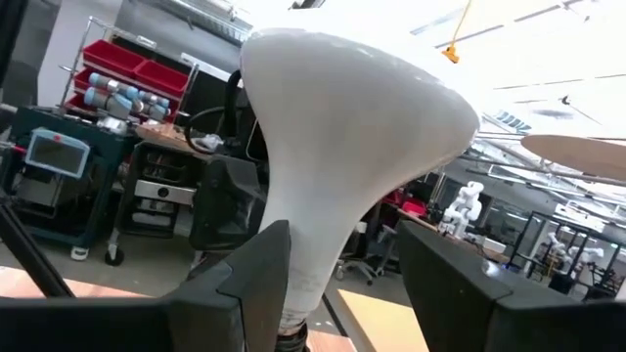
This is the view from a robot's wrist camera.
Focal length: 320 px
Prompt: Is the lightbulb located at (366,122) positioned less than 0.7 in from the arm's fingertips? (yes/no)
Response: no

